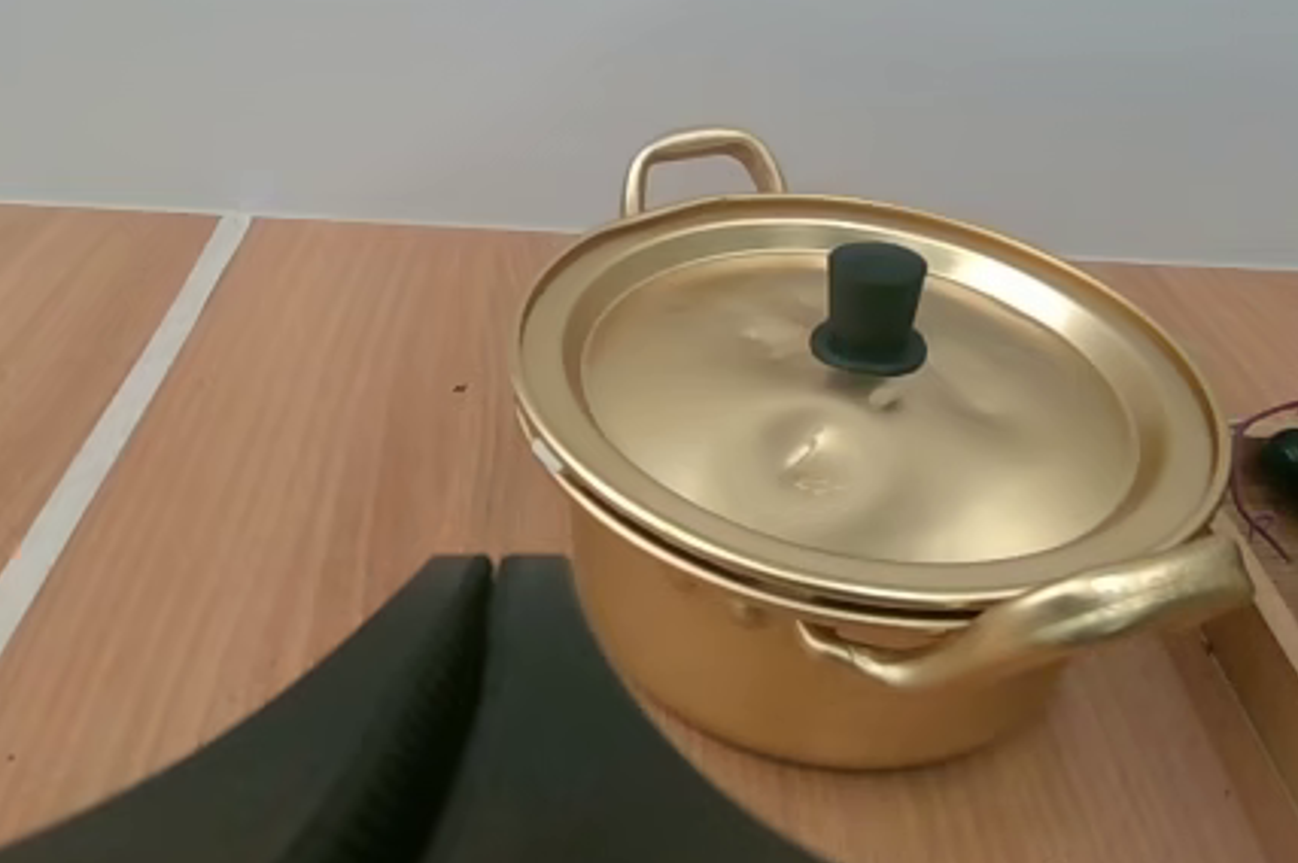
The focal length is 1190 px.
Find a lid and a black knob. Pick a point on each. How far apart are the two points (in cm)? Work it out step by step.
Lid: pixel (731, 375), depth: about 28.0 cm
Black knob: pixel (880, 278), depth: about 27.1 cm
Difference across the image: about 4.0 cm
Depth difference = 28.0 - 27.1 = 0.9 cm
Straight-line distance = sqrt(difference across the image^2 + depth difference^2) = sqrt(4.0^2 + 0.9^2) = 4.1 cm
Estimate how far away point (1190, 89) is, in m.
0.466
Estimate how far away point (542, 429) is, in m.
0.259
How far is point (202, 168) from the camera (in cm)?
48.5
